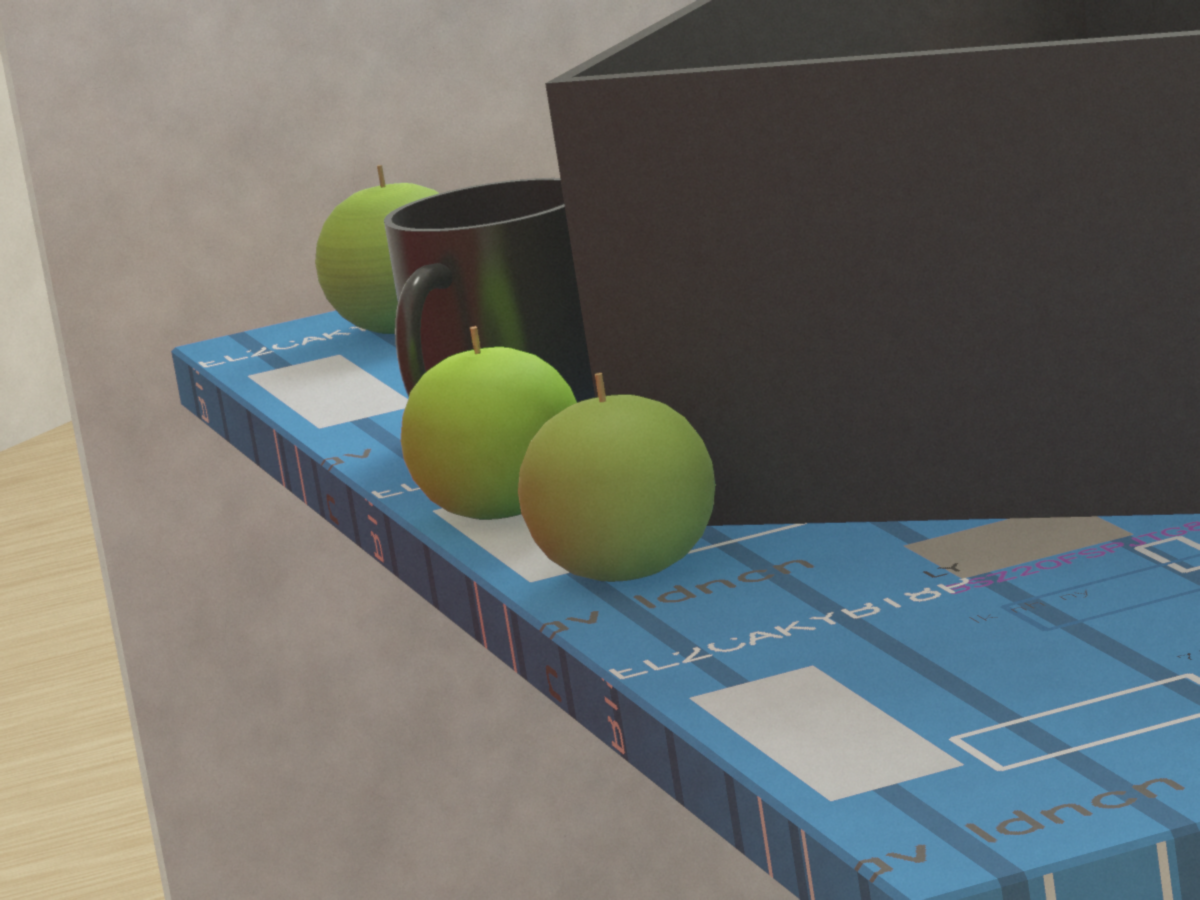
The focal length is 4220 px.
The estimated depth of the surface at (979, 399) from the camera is one hundred fifty centimetres.
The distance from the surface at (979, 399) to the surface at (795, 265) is eight centimetres.
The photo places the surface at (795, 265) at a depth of one hundred fifty-one centimetres.
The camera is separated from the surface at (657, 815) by two hundred thirty-six centimetres.
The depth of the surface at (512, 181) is one hundred seventy-four centimetres.
